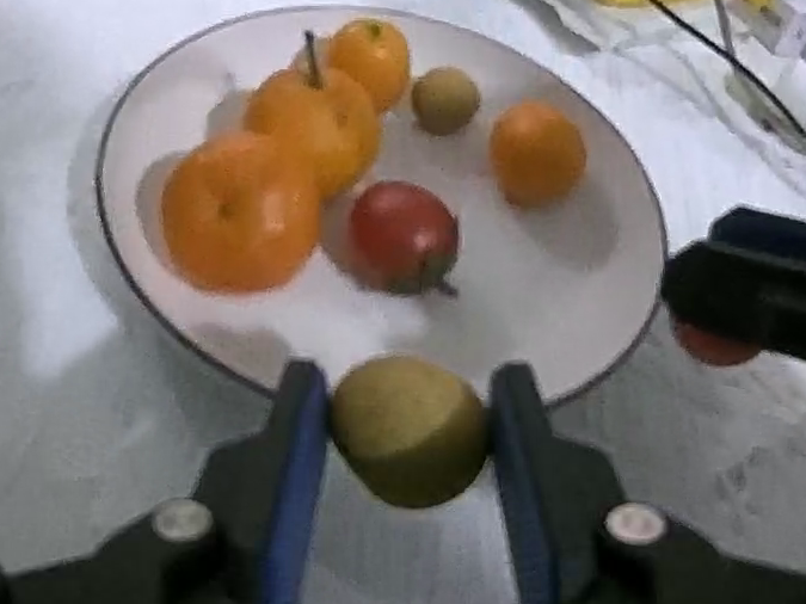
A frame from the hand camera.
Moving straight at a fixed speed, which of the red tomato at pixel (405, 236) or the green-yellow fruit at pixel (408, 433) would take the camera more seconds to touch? the red tomato
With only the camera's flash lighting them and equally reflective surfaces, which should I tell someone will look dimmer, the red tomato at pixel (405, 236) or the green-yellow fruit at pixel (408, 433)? the red tomato
